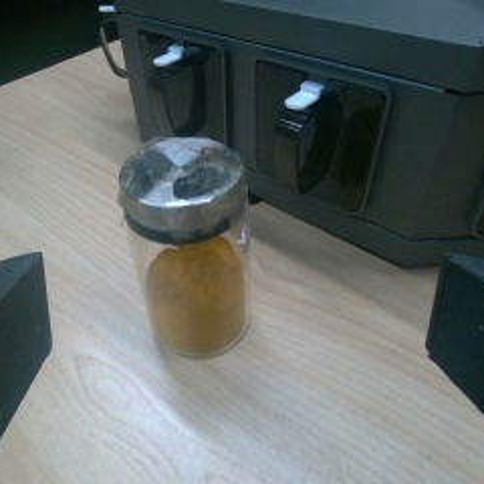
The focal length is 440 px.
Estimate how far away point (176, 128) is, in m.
0.336
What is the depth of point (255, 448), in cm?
21.0
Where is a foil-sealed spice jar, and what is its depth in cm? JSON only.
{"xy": [182, 178], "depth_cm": 19.1}
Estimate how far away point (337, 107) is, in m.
0.238
